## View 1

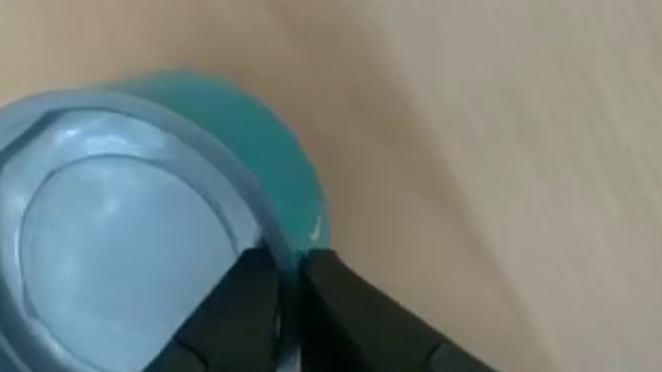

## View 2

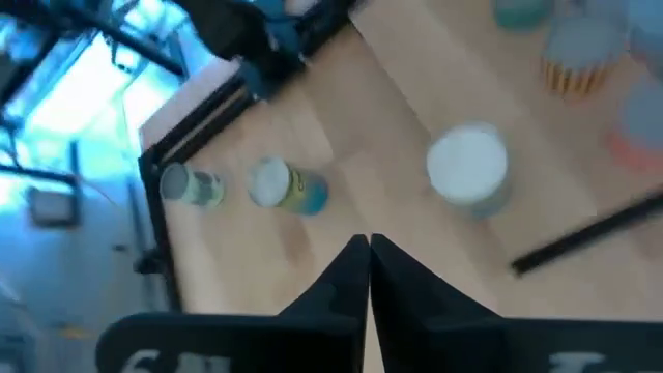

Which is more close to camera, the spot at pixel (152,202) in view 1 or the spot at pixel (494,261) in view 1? the spot at pixel (152,202) in view 1
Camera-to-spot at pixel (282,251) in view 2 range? roughly 52.2 centimetres
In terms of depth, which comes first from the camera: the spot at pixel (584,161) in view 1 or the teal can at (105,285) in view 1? the teal can at (105,285) in view 1
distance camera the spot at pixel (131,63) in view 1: roughly 14.9 centimetres
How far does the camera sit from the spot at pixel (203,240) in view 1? roughly 11.2 centimetres
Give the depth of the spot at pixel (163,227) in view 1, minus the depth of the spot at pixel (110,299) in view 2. -204.5 centimetres
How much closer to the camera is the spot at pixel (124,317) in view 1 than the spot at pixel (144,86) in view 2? 233.1 centimetres
